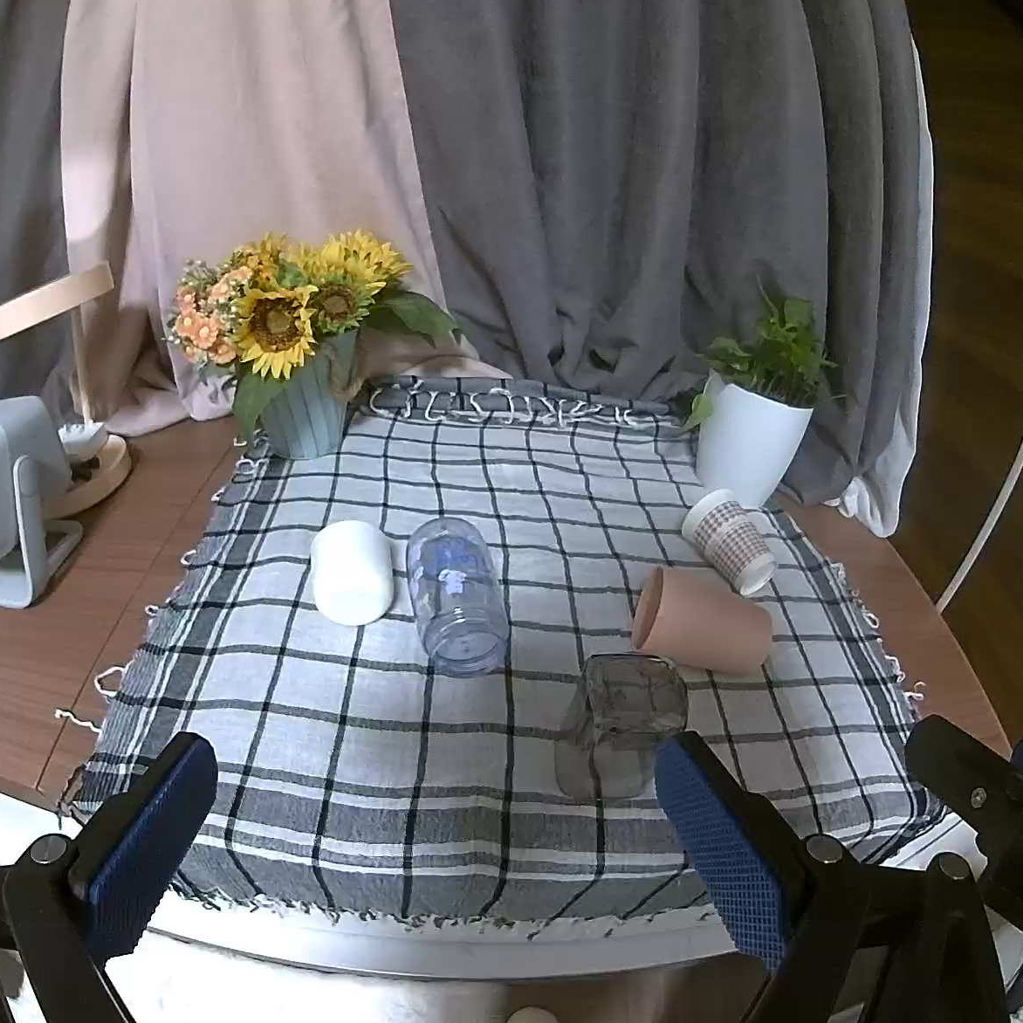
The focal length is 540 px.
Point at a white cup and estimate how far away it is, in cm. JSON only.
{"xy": [353, 573], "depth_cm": 40.3}
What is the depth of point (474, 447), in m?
0.665
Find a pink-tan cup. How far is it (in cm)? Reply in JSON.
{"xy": [700, 622], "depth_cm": 36.9}
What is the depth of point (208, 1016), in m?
0.685
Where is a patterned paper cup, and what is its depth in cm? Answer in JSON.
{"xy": [731, 539], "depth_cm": 46.0}
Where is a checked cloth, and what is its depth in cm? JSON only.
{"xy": [355, 743], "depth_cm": 35.5}
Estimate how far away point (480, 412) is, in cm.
71.3
